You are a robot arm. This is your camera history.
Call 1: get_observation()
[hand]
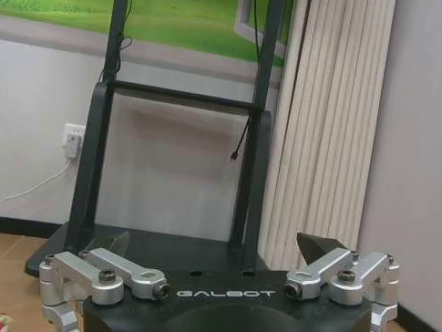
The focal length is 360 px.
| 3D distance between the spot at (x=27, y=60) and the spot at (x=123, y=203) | 0.6 metres |
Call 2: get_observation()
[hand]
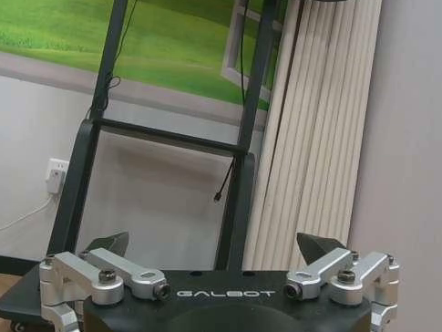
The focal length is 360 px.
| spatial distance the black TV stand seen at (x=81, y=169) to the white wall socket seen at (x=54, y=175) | 0.3 metres |
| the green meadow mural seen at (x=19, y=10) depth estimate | 1.2 metres |
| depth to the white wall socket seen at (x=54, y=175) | 1.2 metres |
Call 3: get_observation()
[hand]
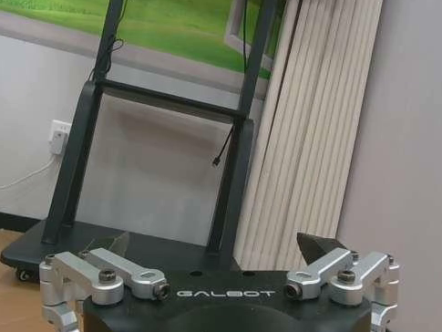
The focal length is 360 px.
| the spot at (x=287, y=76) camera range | 1.3 metres |
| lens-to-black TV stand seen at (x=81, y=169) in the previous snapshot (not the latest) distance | 1.0 metres |
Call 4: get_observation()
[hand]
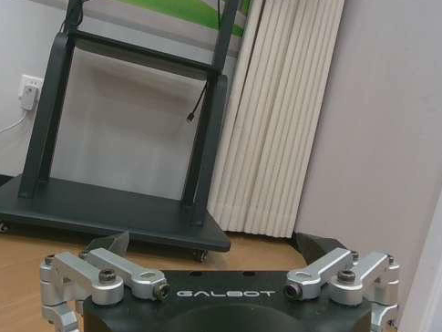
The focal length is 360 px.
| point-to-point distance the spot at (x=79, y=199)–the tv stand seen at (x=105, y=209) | 0.1 metres |
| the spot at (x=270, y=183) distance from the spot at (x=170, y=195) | 0.4 metres |
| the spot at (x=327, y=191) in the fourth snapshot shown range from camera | 1.3 metres |
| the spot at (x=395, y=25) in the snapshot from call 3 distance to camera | 1.3 metres |
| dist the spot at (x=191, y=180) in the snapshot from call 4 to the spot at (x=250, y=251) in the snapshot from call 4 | 0.3 metres |
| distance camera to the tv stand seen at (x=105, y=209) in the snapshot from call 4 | 1.1 metres |
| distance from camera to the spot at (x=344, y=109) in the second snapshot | 1.3 metres |
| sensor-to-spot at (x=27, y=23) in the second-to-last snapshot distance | 1.2 metres |
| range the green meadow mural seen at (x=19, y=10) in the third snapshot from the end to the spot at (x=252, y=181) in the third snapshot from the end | 1.0 metres |
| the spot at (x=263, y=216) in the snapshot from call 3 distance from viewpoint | 1.3 metres |
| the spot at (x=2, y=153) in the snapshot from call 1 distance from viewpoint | 1.2 metres |
